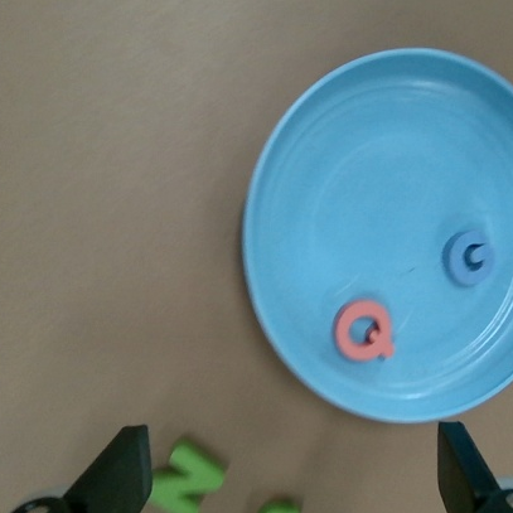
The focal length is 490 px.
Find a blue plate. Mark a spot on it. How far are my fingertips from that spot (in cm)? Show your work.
Where the fingertips would meet: pixel (294, 431), depth: about 16.4 cm
Blue plate: pixel (412, 156), depth: about 27.9 cm
Forward = object depth - fingertip depth = 27.9 - 16.4 = 11.5 cm
Right of the fingertips: about 6.0 cm
Down from the fingertips: about -11.5 cm
Distance = sqrt(forward^2 + right^2 + down^2) = sqrt(11.5^2 + 6.0^2 + (-11.5)^2) = 17.3 cm
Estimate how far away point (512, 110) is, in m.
0.277
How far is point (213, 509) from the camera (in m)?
0.259
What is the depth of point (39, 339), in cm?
23.0
